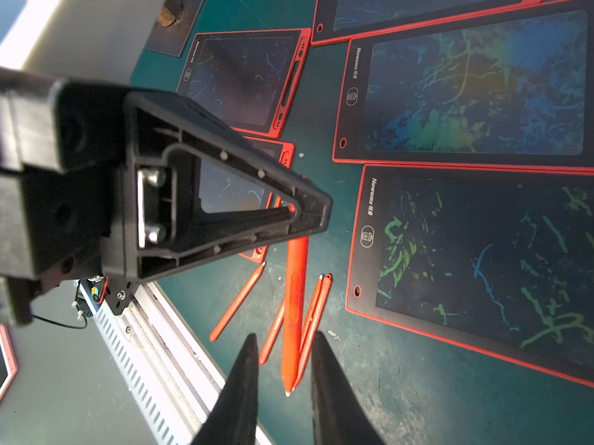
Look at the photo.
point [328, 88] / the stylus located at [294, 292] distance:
26 cm
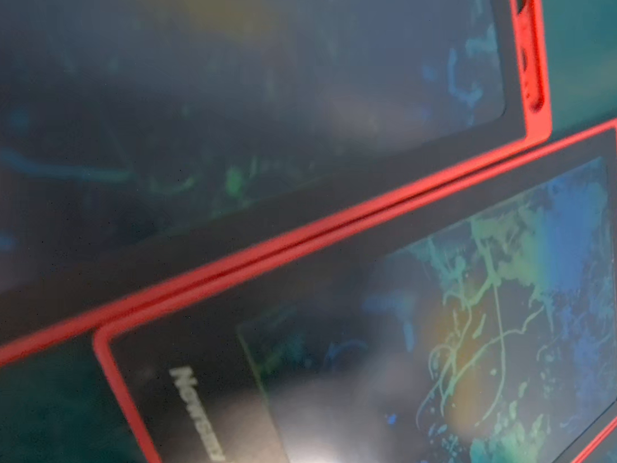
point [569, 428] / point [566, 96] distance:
14 cm
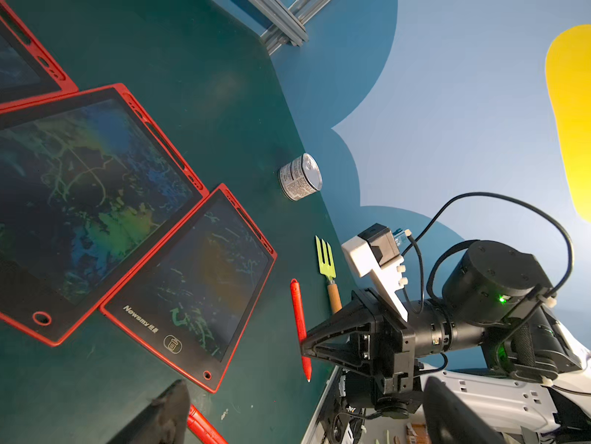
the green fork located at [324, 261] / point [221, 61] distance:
41 cm
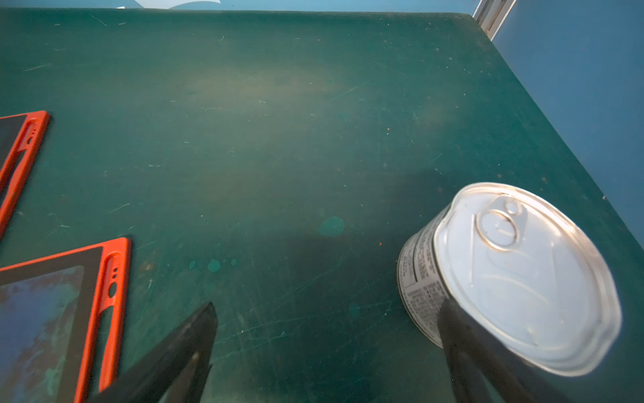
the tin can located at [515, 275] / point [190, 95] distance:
30 cm
